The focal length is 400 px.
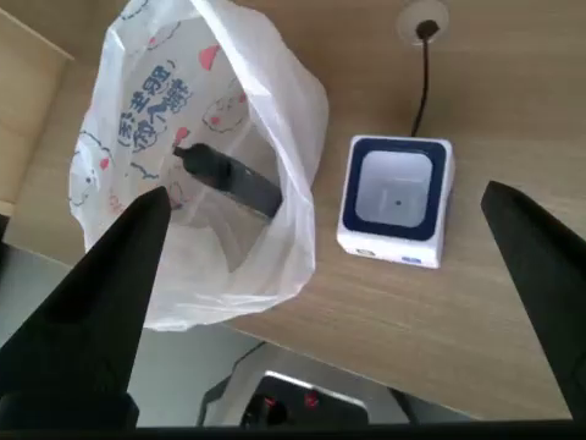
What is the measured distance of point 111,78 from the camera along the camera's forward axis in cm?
36.5

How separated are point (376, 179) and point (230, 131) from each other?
9.35 inches

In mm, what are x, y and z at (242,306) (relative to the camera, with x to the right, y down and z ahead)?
(-50, 84, 393)

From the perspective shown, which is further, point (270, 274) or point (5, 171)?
point (5, 171)

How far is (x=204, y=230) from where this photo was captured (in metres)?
0.49

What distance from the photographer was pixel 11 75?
2.051 feet

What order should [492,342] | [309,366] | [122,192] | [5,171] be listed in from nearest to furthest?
[492,342]
[122,192]
[5,171]
[309,366]

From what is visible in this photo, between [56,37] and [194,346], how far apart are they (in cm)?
98.3

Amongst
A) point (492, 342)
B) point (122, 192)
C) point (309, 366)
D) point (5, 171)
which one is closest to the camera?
point (492, 342)

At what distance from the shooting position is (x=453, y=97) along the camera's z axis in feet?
1.40

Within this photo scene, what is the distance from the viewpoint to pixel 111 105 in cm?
37.2

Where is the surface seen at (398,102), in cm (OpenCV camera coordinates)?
(11.9, -13.4, 45.0)

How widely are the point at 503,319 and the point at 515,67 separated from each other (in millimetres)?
256

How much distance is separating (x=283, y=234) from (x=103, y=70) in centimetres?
23.8

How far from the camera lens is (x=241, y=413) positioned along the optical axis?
3.348ft

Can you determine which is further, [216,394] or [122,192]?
[216,394]

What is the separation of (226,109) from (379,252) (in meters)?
0.29

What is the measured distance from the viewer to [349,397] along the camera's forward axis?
3.306ft

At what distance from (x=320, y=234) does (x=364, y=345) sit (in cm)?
12.6

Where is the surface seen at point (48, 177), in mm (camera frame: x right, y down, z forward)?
(-400, -69, 647)

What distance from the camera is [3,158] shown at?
2.128 ft

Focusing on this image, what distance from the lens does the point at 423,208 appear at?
350 mm

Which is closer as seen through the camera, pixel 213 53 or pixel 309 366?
pixel 213 53
